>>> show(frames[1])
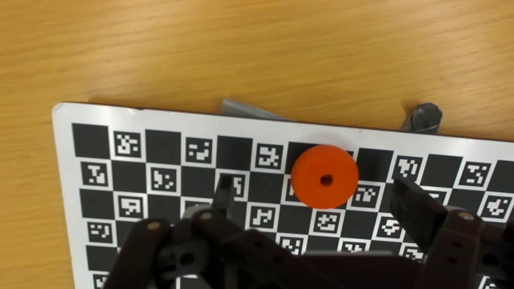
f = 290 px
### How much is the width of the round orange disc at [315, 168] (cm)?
Just about 3.7 cm.

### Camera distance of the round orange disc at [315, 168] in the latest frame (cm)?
It's roughly 15.9 cm from the lens.

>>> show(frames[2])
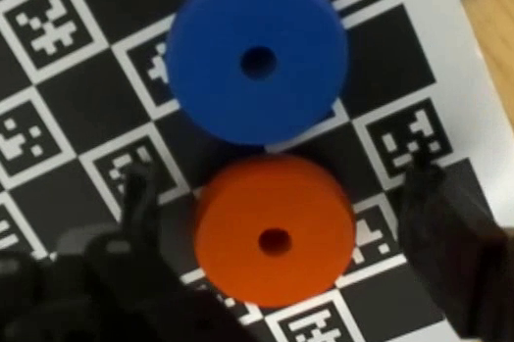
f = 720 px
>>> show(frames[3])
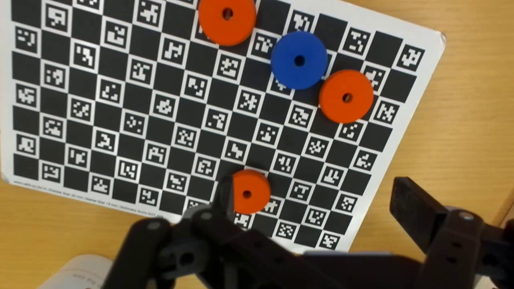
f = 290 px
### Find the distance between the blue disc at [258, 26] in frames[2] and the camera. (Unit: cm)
About 14.5 cm from the camera.

